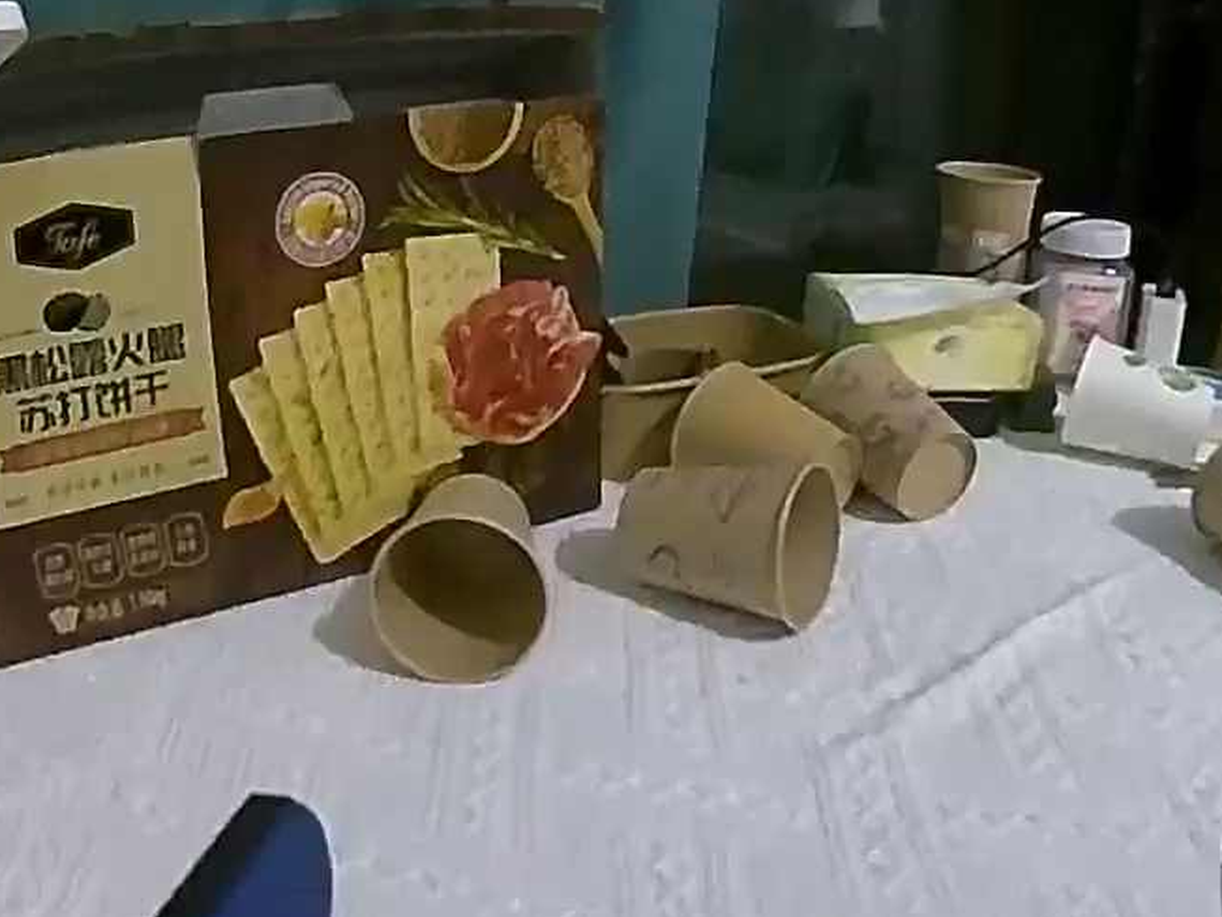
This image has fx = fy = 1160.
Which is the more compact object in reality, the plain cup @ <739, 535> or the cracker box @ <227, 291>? The plain cup
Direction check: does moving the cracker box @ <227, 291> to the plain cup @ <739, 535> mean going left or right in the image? Right
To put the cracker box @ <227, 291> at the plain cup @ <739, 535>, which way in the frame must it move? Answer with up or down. Down
